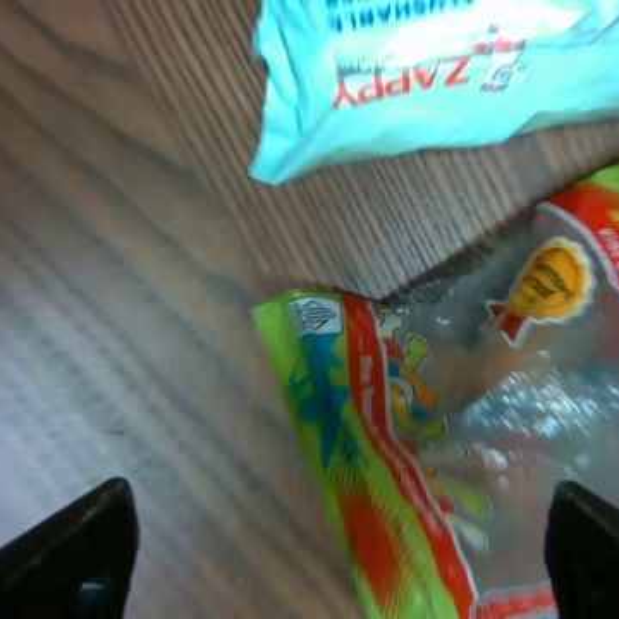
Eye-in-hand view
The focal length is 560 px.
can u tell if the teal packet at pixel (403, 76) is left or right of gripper Right.
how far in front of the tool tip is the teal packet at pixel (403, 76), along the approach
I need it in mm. Roughly 74 millimeters.
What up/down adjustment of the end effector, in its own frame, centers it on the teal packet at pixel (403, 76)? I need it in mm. 66 millimeters up.
